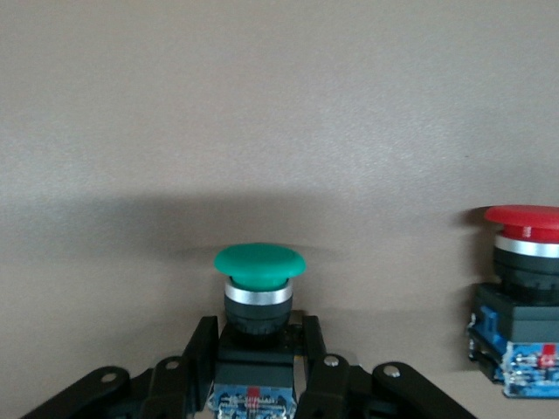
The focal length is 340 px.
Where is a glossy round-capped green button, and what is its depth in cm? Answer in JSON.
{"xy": [258, 266], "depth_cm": 13.4}
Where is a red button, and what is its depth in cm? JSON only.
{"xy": [528, 223], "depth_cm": 13.3}
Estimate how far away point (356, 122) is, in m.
0.15
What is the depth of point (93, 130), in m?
0.16
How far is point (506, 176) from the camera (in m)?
0.16
